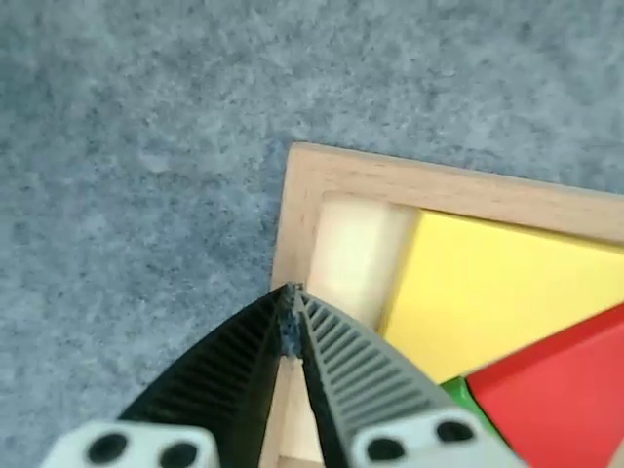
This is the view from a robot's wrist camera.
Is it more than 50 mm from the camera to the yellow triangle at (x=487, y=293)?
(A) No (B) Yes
B

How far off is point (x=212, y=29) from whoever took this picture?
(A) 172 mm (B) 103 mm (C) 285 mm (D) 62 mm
B

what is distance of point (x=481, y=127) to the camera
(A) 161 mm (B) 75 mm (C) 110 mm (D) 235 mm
C

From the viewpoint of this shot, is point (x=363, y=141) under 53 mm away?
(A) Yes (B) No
B

